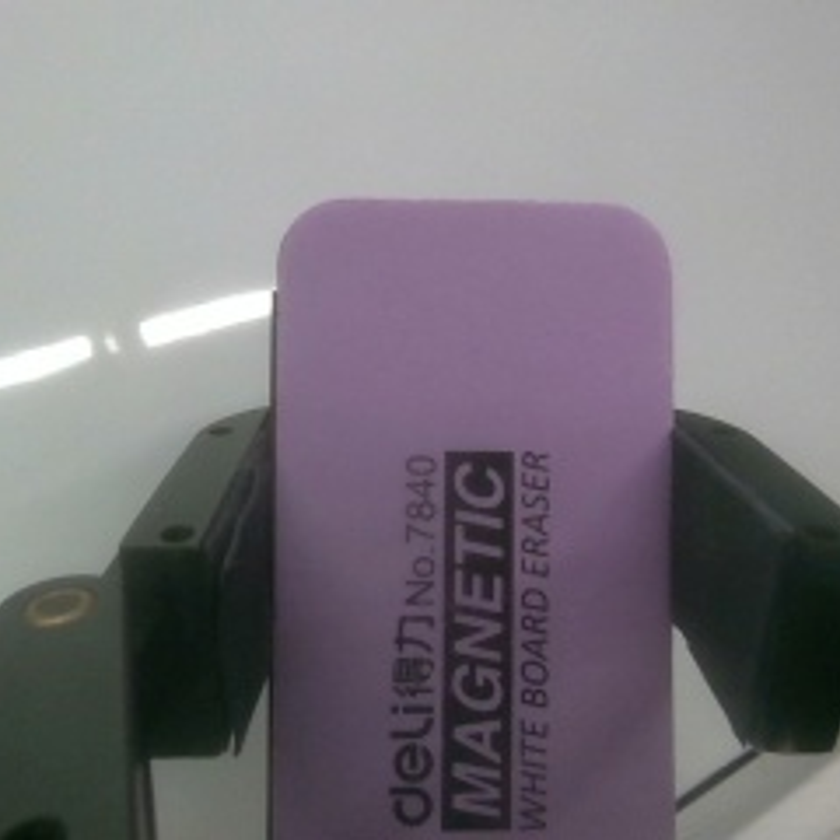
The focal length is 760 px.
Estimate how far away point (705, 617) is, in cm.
7.9
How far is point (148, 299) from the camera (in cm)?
16.1
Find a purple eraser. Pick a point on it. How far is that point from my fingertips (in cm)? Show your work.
Where the fingertips would meet: pixel (457, 470), depth ≈ 11.4 cm
Purple eraser: pixel (470, 341), depth ≈ 8.8 cm
Forward = object depth - fingertip depth = 8.8 - 11.4 = -2.6 cm
Right of the fingertips ≈ -0.1 cm
Down from the fingertips ≈ -1.7 cm
Total distance = √(forward² + right² + down²) = √((-2.6)² + (-0.1)² + (-1.7)²) = 3.1 cm
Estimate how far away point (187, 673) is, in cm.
6.9
